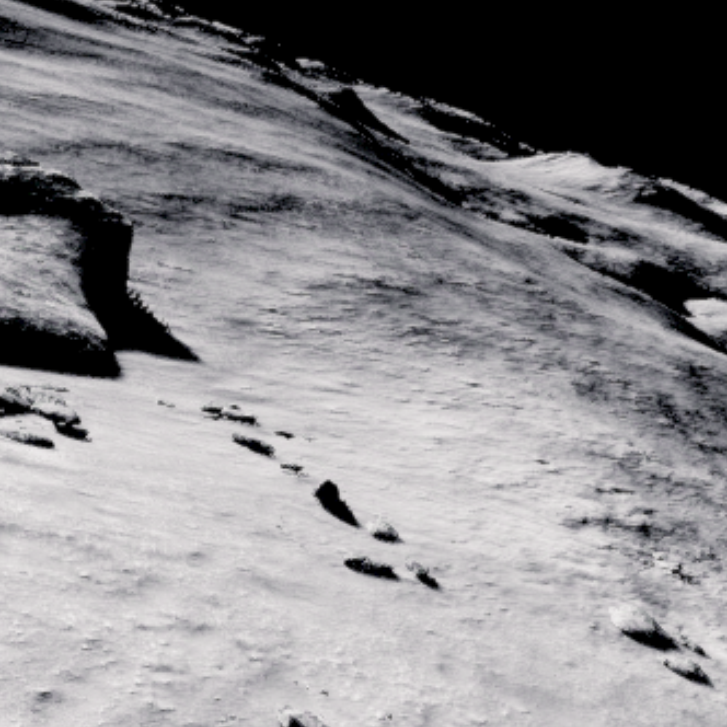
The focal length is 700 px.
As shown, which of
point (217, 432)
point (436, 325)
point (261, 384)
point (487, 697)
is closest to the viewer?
point (487, 697)

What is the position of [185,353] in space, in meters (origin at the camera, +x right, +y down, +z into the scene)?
(-8.08, -0.45, 31.82)

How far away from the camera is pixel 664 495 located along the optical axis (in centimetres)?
3169

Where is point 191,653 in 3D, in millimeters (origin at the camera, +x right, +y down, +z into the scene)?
(-2031, 3430, 8414)

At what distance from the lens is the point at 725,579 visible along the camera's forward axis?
24.2m

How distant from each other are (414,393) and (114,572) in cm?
2715

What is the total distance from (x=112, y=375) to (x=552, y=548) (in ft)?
52.3

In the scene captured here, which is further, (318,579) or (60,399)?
(60,399)

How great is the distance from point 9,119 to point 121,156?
11.1 m

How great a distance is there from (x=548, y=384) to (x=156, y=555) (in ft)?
130

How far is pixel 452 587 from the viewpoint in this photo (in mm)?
14207

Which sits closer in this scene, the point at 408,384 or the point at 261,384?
the point at 261,384

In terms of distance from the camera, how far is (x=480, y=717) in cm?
976

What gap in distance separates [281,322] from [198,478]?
1110 inches

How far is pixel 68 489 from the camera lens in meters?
11.9

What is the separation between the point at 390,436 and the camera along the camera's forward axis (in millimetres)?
27519

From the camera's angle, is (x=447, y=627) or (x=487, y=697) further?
(x=447, y=627)

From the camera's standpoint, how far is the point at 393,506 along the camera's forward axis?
18670 mm

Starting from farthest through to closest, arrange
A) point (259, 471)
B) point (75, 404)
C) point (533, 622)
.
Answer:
point (75, 404), point (259, 471), point (533, 622)

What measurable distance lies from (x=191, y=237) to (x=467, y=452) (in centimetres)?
3407

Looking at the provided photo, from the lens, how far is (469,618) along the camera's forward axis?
13.0 m

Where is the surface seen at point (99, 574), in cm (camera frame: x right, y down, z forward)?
(-342, 274, 921)

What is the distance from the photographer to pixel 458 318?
55.3 metres
